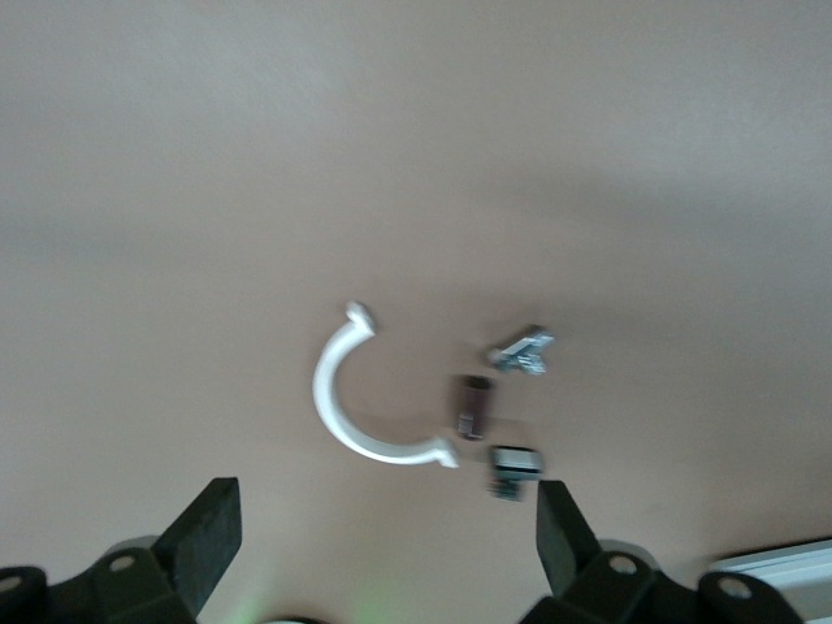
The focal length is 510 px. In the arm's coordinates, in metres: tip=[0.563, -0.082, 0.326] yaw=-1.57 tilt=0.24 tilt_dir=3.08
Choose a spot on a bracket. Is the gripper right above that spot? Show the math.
Bracket: pixel (328, 391)
Spot straight below the gripper: (414, 271)
Error right in the picture ≈ -0.088 m
Error up in the picture ≈ -0.121 m
Picture right, in the arm's axes = (cos(yaw), sin(yaw)) = (cos(-1.57), sin(-1.57)) = (0.001, -1.000)
Picture up, in the arm's axes = (-sin(yaw), cos(yaw)) = (1.000, 0.001)
Move = error right × picture right + error up × picture up = -0.088 × (0.001, -1.000) + (-0.121) × (1.000, 0.001) = (-0.121, 0.088) m
Goal = tip + move = (0.563, -0.082) + (-0.121, 0.088) = (0.442, 0.006) m
Length of the move = √((-0.121)² + 0.088²) = 0.150 m
Lined up (within 0.02 m)? 0.150 ≥ 0.02, so no
